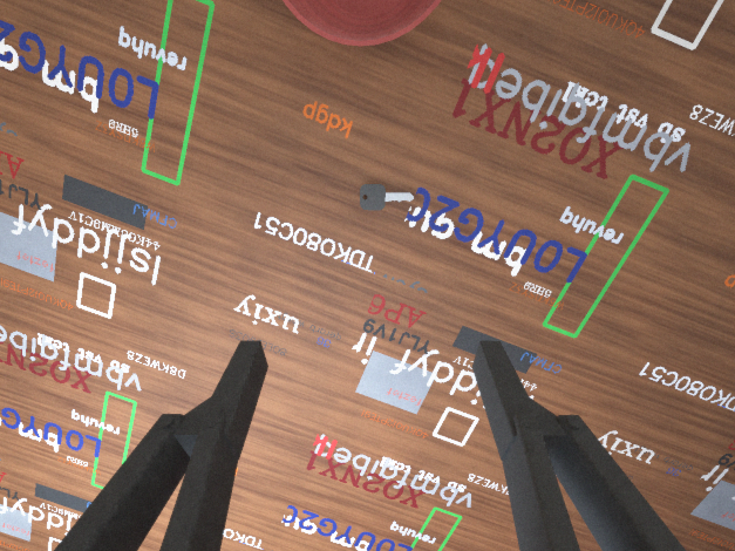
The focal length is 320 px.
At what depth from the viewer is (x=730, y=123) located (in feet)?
0.770

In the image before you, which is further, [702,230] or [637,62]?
[702,230]

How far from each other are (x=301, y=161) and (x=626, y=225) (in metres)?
0.269

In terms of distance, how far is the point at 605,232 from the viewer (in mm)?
262

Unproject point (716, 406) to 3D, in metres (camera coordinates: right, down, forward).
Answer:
(0.325, 0.122, 0.297)

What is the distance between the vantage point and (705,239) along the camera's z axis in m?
0.258

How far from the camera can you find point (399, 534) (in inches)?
14.44

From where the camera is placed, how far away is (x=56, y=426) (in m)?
0.356

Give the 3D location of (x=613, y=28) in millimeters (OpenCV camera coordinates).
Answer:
(172, -173, 224)

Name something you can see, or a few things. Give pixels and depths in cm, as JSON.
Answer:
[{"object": "key", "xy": [379, 196], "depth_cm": 26.3}]

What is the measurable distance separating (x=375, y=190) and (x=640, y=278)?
0.235 meters

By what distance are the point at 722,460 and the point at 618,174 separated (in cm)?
30.8

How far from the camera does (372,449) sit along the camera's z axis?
1.105 feet

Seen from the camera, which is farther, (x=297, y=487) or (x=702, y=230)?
(x=297, y=487)

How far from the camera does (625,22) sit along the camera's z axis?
22.3 centimetres

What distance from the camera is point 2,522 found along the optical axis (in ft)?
1.329

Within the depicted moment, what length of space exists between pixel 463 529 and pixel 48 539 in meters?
0.516

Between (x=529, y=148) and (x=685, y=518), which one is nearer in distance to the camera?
(x=529, y=148)
